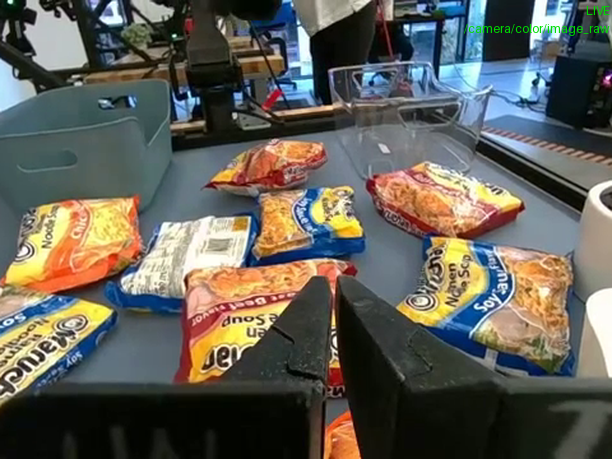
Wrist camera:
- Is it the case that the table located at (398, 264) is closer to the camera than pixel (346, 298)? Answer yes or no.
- No.
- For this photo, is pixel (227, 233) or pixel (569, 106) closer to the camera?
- Pixel (227, 233).
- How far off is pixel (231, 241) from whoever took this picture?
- Approximately 35.0 cm.
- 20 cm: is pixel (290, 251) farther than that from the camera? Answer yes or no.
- Yes.
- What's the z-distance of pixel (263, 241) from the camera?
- Approximately 35.7 cm.
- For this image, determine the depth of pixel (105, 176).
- Approximately 45.1 cm.
